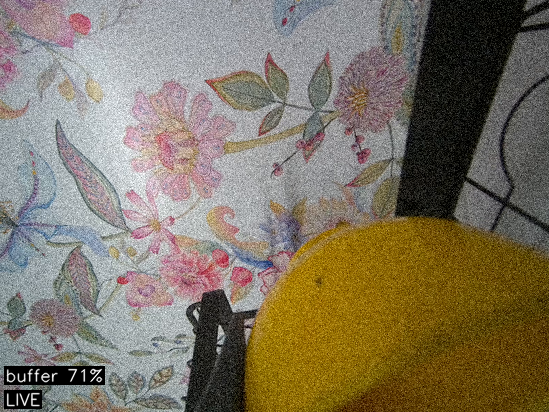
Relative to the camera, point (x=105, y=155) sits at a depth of 28.8 centimeters.
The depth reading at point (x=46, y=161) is 28.1 centimeters.
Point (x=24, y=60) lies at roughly 22.7 centimeters from the camera.
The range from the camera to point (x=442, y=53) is 14.5 centimeters.
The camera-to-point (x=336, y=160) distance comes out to 33.1 centimeters.
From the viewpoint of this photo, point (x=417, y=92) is 15.9 centimeters away.
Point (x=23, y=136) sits 26.2 centimeters from the camera.
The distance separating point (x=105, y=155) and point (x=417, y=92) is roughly 34.7 centimeters.
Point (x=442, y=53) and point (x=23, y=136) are 43.8 centimeters apart.
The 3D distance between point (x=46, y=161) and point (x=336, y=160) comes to 39.7 centimeters.
